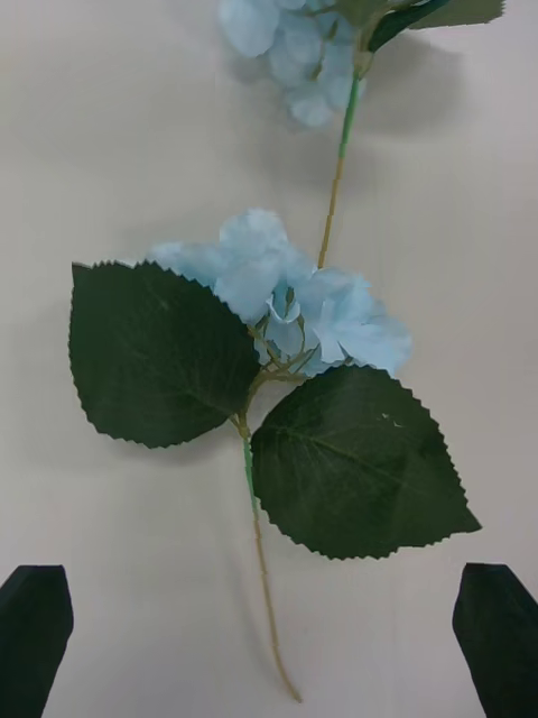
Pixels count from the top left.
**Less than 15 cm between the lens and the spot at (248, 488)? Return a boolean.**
False

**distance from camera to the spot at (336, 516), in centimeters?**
I'd estimate 19.4 cm.

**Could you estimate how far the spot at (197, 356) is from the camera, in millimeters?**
Looks like 196 mm.

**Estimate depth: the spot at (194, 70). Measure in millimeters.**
About 265 mm from the camera.

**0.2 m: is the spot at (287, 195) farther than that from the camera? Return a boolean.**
True

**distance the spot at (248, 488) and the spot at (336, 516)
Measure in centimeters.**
approx 9.9 cm

